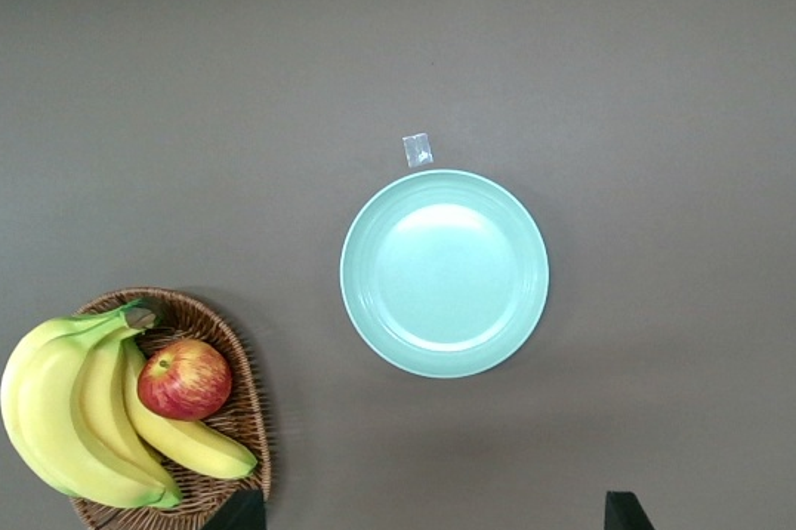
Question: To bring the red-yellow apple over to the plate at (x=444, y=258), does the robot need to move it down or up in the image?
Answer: Up.

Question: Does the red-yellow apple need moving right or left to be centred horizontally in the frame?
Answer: Right.

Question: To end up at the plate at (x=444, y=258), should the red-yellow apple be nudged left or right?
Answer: Right.

